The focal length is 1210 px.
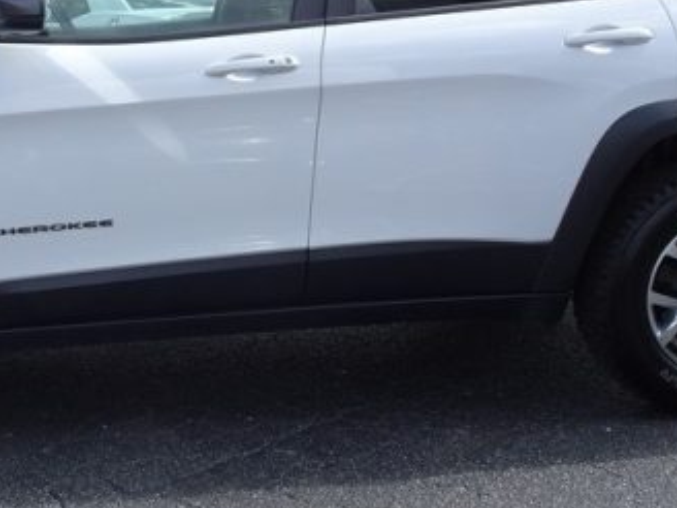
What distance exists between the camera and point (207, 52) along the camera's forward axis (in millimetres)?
3553

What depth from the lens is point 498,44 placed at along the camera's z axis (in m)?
3.75

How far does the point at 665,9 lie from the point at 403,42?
87 cm

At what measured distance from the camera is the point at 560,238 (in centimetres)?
390

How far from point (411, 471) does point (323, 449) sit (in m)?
0.30

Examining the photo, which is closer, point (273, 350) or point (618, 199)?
point (618, 199)

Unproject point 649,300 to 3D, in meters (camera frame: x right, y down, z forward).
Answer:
(0.96, 0.14, 3.97)

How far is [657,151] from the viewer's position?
4.07 meters

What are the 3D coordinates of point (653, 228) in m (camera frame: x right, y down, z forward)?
(0.97, -0.09, 3.94)

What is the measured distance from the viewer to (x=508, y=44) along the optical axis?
3755 millimetres

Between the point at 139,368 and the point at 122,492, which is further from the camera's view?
the point at 139,368

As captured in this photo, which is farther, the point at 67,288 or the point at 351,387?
the point at 351,387

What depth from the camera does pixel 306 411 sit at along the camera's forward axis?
13.5ft

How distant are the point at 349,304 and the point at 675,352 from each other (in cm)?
106

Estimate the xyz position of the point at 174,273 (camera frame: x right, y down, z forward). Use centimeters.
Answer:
(-49, 6, 360)

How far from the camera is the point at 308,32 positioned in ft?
11.9

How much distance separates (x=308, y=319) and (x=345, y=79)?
75cm

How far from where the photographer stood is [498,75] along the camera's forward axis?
3.74 metres

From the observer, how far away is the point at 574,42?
12.5 feet

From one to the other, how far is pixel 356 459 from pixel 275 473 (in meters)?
0.27

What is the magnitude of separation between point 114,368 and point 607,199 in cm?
187
